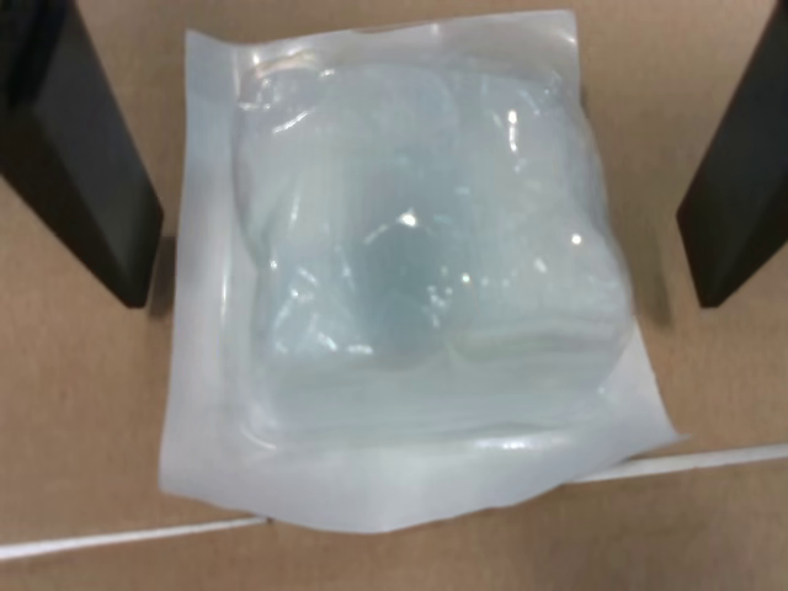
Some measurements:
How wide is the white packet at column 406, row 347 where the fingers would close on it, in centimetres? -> My estimate is 6.5 centimetres.
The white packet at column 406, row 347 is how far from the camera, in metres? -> Maybe 0.088 metres.
